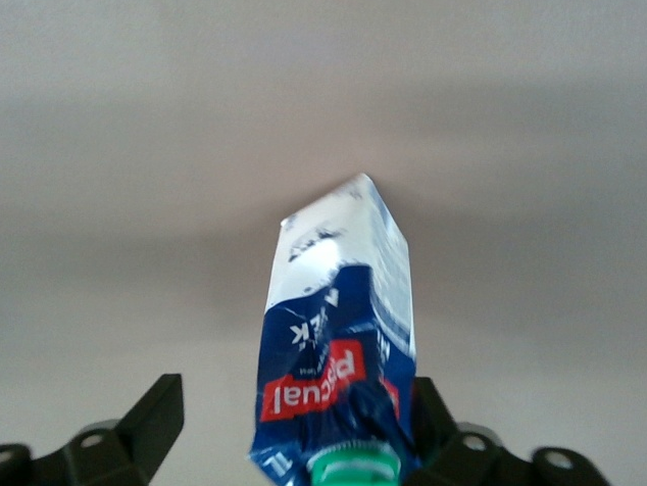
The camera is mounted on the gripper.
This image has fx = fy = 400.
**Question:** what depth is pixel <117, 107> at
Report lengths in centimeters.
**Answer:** 26.8 cm

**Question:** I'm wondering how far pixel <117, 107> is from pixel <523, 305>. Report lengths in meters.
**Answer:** 0.350 m

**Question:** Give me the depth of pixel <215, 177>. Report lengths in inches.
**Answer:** 11.4 in

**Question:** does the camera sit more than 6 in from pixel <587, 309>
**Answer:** yes

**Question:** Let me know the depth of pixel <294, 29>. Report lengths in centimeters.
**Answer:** 24.4 cm

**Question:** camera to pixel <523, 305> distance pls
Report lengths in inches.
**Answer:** 13.2 in

